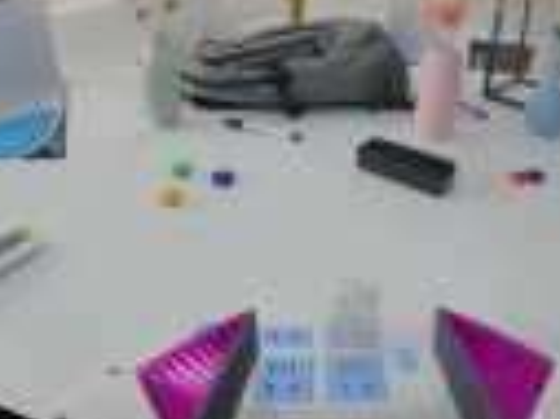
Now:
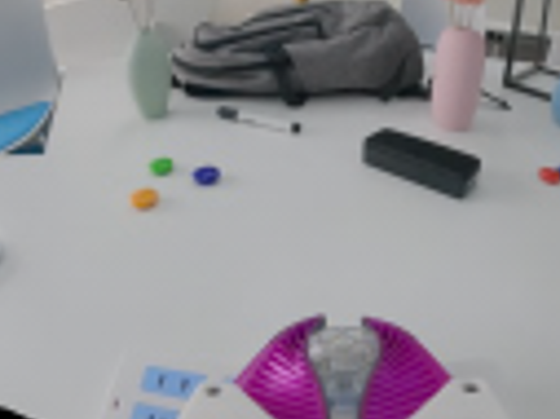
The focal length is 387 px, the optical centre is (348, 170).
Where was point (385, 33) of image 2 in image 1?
[375, 51]
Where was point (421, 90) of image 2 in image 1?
[406, 102]
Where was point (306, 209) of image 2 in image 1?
[309, 205]
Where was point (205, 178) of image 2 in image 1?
[221, 180]
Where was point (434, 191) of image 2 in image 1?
[417, 191]
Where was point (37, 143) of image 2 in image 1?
[50, 148]
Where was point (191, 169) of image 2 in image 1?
[207, 173]
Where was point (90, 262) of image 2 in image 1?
[126, 250]
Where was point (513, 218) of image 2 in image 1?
[484, 212]
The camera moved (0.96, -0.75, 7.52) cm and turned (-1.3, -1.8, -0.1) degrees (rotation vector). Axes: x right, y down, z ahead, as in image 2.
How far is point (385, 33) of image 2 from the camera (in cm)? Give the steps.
Match in image 1: (375, 51)
Lens distortion: too large to triangulate
Estimated depth: about 65.5 cm
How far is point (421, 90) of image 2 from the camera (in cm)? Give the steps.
Match in image 1: (406, 102)
Lens distortion: small
With the camera's turn undone = (406, 102) rotated by (1.3, 1.8, 0.1) degrees = (419, 93)
Disparity in y = 93 - 90 = 3 px, too small to triangulate
Estimated depth: about 71.0 cm
